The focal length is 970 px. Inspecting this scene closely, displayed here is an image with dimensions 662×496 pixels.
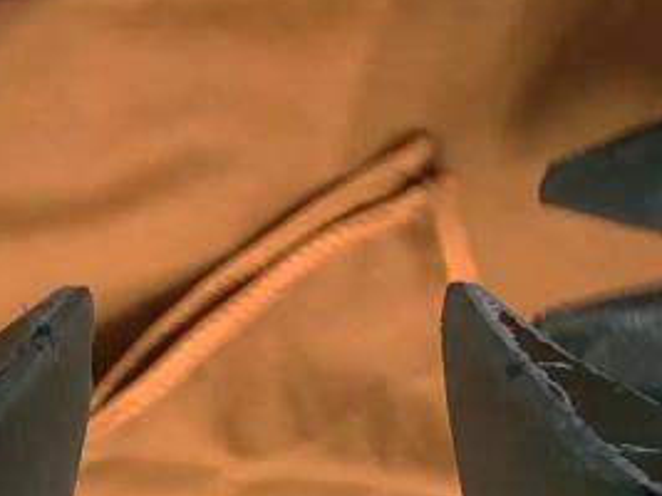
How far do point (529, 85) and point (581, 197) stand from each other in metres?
0.035

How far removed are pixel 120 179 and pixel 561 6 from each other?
0.132 m

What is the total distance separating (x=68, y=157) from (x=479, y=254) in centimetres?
13.5

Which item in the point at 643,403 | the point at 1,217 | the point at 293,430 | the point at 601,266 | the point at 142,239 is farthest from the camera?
the point at 601,266

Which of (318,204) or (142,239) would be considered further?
(318,204)

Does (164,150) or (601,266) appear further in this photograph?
(601,266)

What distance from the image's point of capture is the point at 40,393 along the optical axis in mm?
115

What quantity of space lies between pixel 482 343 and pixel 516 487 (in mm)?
22

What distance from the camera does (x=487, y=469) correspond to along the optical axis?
125mm

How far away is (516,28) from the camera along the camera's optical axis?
0.862ft

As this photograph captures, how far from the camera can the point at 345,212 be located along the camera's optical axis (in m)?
0.262

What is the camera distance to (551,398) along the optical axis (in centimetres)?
10.1

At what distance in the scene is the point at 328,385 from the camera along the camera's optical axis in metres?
0.285

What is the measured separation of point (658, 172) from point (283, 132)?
10.3 centimetres

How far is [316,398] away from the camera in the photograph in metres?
0.285

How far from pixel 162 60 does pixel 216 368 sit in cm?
8.8

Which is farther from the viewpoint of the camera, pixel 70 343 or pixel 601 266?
pixel 601 266

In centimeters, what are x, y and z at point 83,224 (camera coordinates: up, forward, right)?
(0.6, 21.9, -5.7)

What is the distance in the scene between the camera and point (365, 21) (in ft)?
0.776

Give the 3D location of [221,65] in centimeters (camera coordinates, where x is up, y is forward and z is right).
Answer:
(4.3, 22.0, -2.5)

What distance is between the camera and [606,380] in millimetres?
107

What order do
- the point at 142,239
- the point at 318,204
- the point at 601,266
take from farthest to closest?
the point at 601,266 → the point at 318,204 → the point at 142,239

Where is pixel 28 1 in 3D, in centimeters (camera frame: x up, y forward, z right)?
(5.0, 18.9, -6.1)
